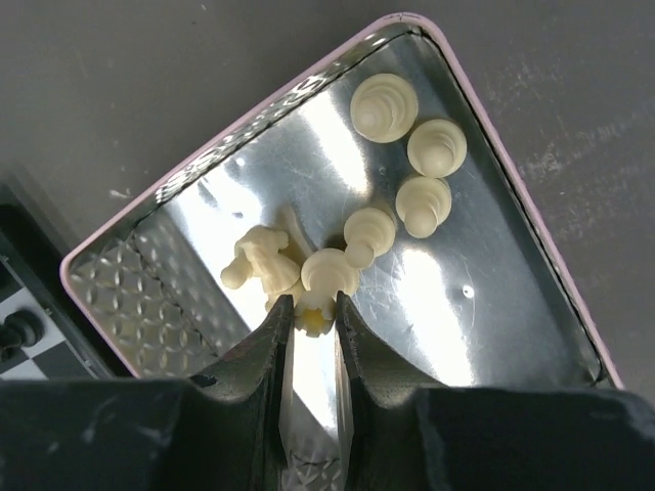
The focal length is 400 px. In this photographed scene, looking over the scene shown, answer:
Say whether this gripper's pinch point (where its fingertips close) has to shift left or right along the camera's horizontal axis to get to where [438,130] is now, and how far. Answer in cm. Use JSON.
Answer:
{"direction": "right", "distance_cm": 4.3}

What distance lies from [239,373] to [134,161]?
0.15 m

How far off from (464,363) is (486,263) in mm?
52

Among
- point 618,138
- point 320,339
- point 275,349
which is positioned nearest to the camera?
point 275,349

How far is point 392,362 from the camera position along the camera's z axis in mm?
87

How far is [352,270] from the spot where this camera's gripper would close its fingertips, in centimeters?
2.4

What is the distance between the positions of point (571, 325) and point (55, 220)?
0.862 feet

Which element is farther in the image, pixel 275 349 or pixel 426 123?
pixel 426 123

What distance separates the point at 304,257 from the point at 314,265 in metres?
0.02

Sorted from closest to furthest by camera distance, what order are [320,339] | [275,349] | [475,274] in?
1. [275,349]
2. [475,274]
3. [320,339]

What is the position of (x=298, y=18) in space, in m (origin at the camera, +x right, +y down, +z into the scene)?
(-0.011, -0.089, 0.153)

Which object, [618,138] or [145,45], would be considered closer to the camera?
[618,138]

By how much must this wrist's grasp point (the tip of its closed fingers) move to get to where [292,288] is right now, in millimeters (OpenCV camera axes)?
(-12, -3, 26)

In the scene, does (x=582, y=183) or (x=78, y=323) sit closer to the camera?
(x=582, y=183)

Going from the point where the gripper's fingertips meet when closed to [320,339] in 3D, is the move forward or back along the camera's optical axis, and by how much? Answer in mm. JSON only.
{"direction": "forward", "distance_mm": 53}

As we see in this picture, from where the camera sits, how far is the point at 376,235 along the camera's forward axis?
0.16m

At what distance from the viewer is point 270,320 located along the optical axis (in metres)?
0.12

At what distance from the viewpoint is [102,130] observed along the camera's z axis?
7.52 inches

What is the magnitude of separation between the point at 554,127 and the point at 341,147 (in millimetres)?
80

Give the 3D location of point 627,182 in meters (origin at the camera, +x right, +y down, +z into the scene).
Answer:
(0.111, -0.025, 0.147)

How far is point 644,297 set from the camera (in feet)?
0.53

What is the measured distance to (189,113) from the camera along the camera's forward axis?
178mm

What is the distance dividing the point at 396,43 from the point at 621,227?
0.11 metres

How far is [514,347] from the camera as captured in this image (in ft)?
0.59

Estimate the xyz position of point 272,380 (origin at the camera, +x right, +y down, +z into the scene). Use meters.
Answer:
(-0.010, 0.025, 0.077)

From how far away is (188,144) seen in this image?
183 mm

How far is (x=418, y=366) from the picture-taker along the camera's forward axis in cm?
19.4
